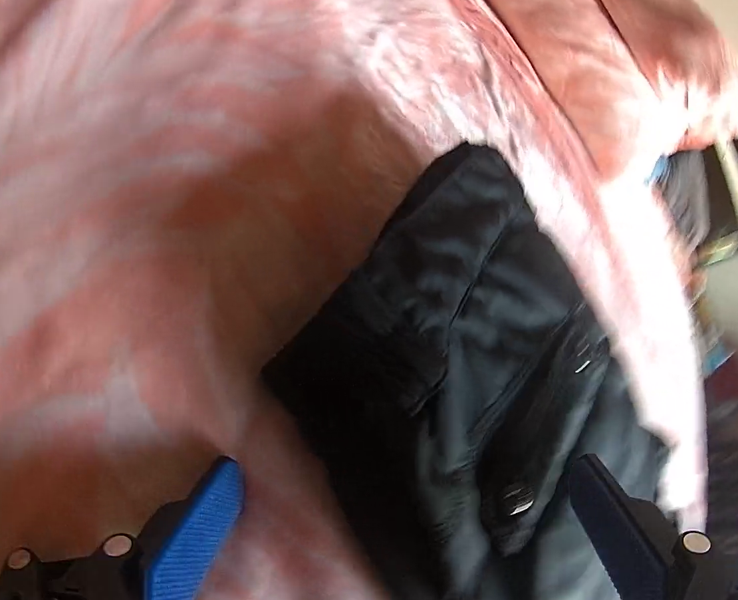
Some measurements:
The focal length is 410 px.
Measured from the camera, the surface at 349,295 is 11 cm away.
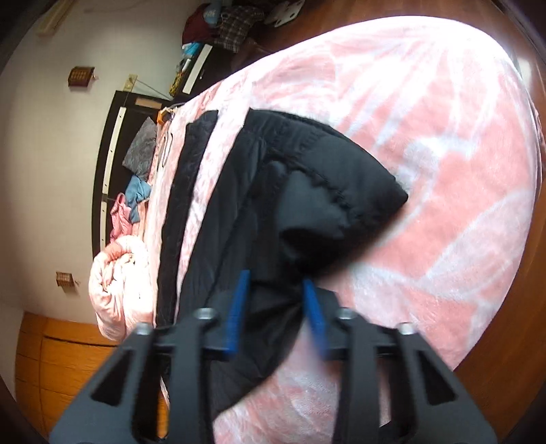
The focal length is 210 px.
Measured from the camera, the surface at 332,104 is 13 cm away.
